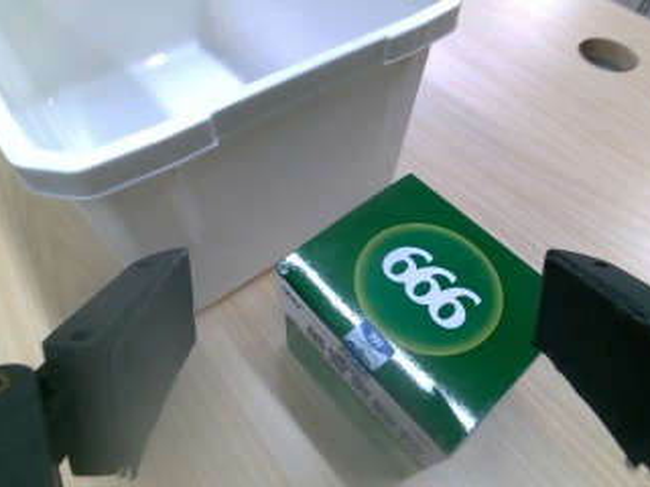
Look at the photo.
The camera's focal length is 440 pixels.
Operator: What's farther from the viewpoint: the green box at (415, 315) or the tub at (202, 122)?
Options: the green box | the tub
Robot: the green box
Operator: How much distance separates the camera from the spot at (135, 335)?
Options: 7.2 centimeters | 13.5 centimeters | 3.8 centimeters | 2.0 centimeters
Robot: 7.2 centimeters
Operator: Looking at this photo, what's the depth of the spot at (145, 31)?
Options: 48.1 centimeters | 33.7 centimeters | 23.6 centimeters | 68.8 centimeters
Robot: 33.7 centimeters
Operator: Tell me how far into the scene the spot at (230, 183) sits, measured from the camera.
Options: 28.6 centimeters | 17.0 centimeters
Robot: 17.0 centimeters
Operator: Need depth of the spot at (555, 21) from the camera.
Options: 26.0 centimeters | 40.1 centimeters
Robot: 40.1 centimeters
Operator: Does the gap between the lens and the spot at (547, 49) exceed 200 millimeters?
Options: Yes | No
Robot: Yes
